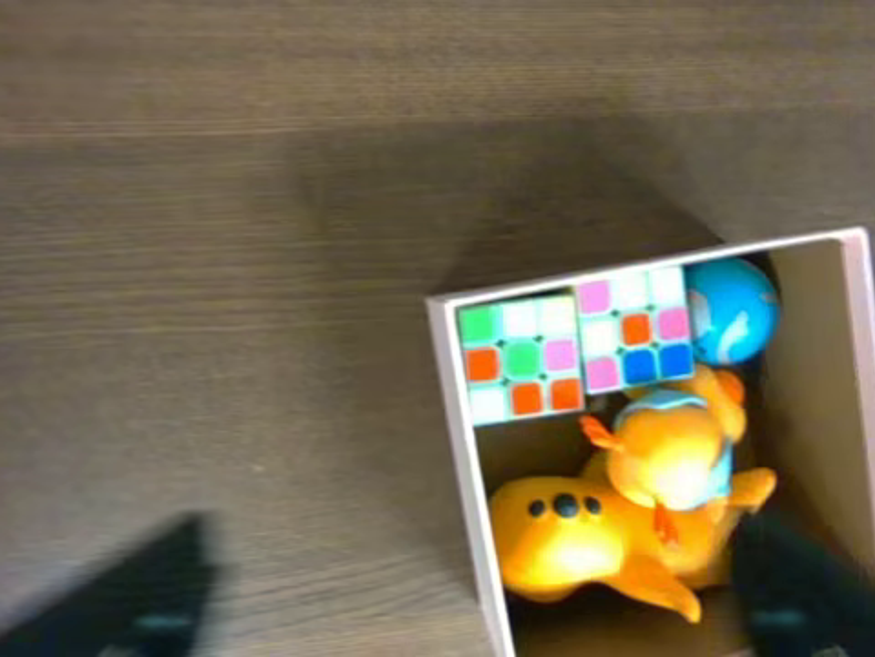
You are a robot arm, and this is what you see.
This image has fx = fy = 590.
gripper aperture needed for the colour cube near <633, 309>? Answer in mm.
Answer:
approx. 54 mm
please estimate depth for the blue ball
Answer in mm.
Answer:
approx. 293 mm
